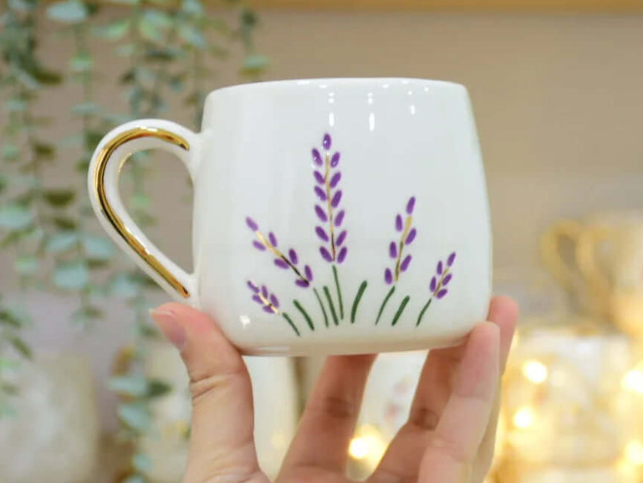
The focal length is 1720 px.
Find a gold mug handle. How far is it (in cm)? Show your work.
Position in the image: (115, 205)
Edges: (130, 122), (166, 292)
Apparent span = √((166 − 130)² + (292 − 122)²) = 174 px
Actual span ≈ 5.2 cm
Depth = focal length × actual span / apparent span = 1720 × 5.2 / 174 = 51.4 cm
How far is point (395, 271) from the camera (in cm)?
49.7
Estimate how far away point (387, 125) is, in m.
0.498
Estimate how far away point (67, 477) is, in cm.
72.7
